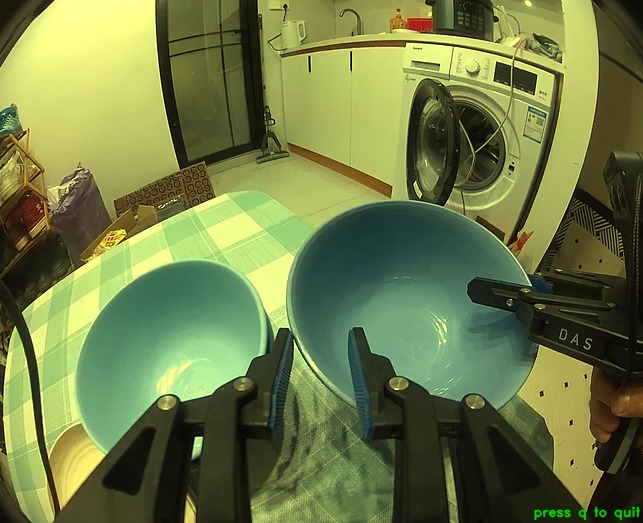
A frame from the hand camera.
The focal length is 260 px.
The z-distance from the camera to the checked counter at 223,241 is 376 mm.
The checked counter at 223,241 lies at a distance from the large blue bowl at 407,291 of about 285 mm.
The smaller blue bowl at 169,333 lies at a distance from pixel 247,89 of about 1941 mm.
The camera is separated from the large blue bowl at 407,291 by 216 mm.
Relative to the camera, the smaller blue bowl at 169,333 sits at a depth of 201 mm.
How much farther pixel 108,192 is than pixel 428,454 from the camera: 784 mm.
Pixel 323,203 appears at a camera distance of 1344 mm.
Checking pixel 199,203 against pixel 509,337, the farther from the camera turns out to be pixel 199,203.
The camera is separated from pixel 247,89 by 1533 mm.
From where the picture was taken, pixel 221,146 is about 1712 mm away.
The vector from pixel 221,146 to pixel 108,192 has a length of 1065 mm.
